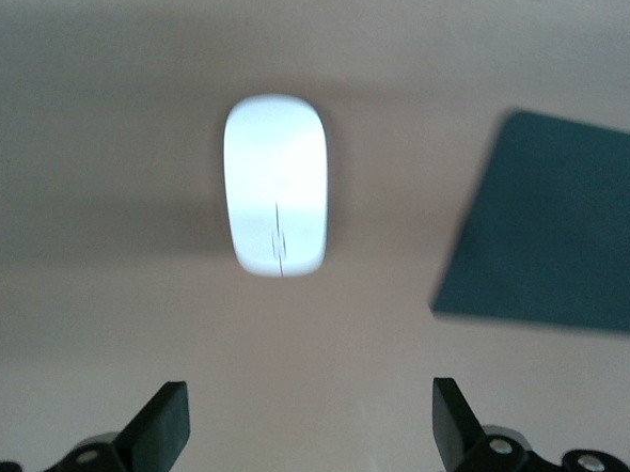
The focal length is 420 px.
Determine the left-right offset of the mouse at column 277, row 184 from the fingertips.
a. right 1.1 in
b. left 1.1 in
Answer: b
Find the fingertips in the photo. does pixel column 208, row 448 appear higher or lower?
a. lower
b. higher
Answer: a
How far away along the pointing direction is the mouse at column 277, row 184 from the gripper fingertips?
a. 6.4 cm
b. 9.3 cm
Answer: b
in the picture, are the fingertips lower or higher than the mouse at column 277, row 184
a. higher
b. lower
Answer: b
